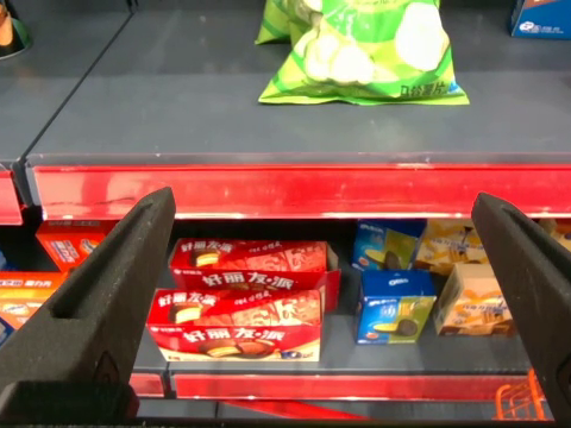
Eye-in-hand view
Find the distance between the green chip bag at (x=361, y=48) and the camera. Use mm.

294 mm

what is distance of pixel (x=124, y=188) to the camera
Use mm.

288 mm

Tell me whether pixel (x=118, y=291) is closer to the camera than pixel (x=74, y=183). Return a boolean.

true

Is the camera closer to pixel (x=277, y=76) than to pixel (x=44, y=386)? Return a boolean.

false

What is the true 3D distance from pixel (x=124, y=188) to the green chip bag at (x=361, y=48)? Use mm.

205 mm

